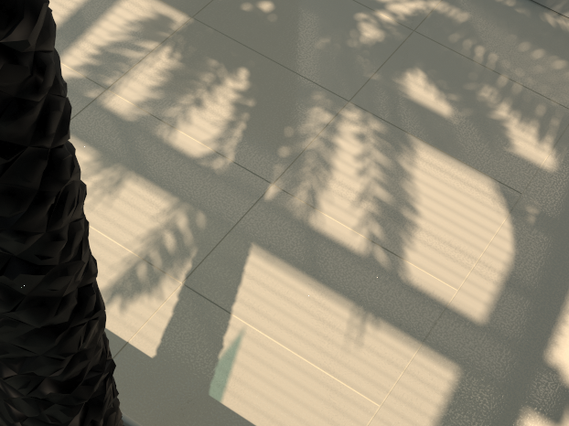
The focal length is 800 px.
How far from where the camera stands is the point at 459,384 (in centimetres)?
373

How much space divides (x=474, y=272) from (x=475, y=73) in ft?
5.05

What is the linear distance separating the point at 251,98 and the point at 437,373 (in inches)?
78.2

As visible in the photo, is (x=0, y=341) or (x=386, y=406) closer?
(x=0, y=341)

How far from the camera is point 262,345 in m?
3.74

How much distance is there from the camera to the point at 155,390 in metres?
3.51

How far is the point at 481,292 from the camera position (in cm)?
410

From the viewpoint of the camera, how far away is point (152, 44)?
500 centimetres

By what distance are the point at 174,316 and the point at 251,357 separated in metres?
0.42

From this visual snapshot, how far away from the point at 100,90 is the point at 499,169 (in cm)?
231

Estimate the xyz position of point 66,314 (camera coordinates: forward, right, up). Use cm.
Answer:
(132, -37, -17)

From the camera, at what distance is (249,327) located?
12.5 ft

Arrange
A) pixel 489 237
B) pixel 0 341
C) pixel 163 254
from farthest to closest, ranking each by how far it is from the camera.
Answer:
pixel 489 237
pixel 163 254
pixel 0 341

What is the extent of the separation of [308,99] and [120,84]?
109 cm

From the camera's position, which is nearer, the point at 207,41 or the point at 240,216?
the point at 240,216

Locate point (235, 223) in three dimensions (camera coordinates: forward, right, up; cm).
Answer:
(420, -25, -6)

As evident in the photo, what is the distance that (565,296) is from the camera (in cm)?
415

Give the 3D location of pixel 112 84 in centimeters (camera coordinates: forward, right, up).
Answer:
(474, -99, 72)

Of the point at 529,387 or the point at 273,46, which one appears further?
the point at 273,46

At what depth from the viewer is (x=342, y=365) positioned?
12.2 ft

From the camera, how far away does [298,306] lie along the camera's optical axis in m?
3.91

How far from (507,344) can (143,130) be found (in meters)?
2.26

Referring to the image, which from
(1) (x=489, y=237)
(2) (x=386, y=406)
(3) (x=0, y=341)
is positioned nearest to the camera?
(3) (x=0, y=341)
